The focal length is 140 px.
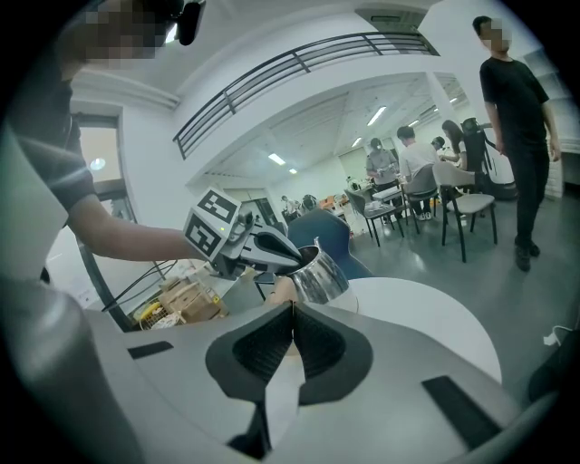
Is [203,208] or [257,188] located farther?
[257,188]

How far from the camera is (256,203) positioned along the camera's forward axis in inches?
206.87

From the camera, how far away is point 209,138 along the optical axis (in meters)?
2.145

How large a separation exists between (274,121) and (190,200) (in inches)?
94.04

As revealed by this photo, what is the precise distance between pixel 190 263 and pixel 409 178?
3.219 metres

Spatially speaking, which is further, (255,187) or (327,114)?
(255,187)

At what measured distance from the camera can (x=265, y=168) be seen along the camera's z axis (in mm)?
4752

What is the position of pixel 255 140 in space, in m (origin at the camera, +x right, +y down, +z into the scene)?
(-0.863, -2.097, 2.770)

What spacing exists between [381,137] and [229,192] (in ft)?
24.757

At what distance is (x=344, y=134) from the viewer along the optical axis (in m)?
4.261

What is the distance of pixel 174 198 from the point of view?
2.227m

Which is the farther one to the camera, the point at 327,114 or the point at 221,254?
the point at 327,114

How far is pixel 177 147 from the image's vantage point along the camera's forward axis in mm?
2387

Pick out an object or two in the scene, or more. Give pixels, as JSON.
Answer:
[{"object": "kettle", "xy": [319, 272]}]

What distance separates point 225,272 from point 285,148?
14.529 feet

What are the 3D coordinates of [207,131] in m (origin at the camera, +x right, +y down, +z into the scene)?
(-1.790, -2.116, 2.246)

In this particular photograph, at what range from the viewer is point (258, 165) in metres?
4.257

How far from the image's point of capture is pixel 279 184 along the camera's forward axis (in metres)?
5.906
